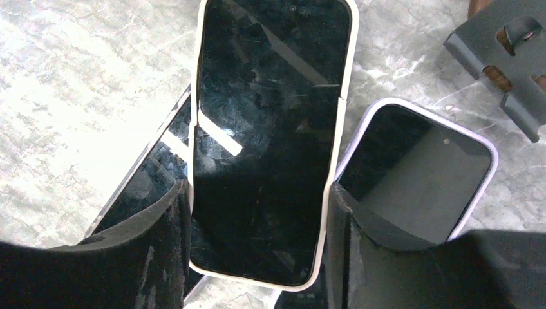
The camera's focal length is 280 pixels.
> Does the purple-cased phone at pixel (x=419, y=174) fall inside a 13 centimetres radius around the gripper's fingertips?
Yes.
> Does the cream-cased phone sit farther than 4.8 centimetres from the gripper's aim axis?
No.
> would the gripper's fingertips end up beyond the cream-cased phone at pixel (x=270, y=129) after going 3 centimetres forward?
Yes.
